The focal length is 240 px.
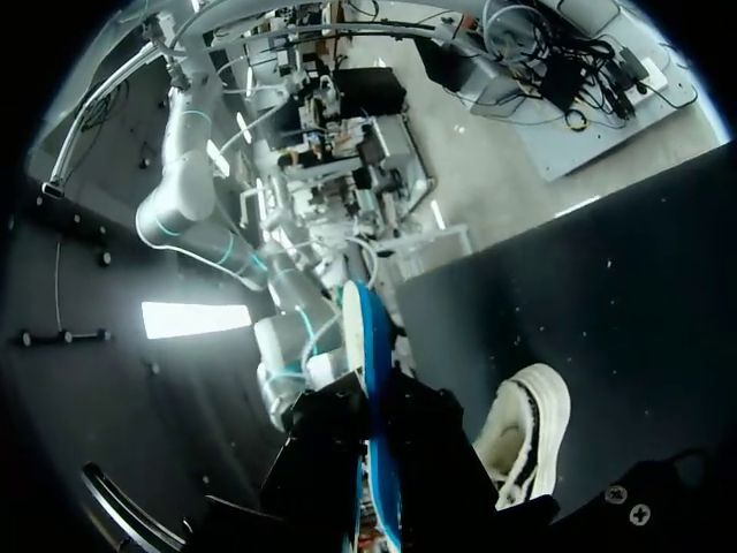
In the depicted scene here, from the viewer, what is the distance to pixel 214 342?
3154 millimetres

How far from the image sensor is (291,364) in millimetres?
399

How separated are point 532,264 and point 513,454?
8.24 inches

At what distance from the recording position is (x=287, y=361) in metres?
0.395

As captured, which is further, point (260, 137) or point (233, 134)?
point (260, 137)

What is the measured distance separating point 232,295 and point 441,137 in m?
4.369

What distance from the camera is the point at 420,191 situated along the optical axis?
184.0cm

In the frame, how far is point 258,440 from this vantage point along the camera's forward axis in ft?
10.525

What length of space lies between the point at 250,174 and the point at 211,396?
15.835 ft

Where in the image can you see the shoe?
(524,438)

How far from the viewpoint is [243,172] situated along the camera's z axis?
4617 millimetres

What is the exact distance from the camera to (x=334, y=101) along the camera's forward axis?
171.2 cm

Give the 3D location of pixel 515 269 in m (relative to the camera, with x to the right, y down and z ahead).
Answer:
(0.143, -0.014, 0.220)

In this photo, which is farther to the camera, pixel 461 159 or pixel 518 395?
pixel 461 159

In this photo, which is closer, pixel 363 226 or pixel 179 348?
pixel 179 348

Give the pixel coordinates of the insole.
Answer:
(366, 381)

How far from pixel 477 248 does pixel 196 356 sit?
3.536m

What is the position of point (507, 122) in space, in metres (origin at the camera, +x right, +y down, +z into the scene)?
(0.615, -0.750, 0.832)

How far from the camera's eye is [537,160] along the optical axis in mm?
703
